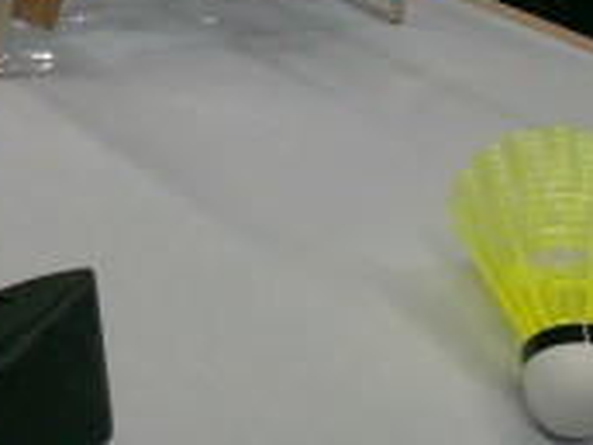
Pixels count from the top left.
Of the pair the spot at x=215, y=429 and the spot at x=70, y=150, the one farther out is the spot at x=70, y=150.
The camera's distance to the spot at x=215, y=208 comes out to twenty-seven centimetres.
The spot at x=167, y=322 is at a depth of twenty-two centimetres.
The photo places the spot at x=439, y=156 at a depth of thirty-two centimetres.
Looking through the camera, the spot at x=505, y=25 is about forty-nine centimetres away.
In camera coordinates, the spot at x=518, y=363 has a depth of twenty-one centimetres.
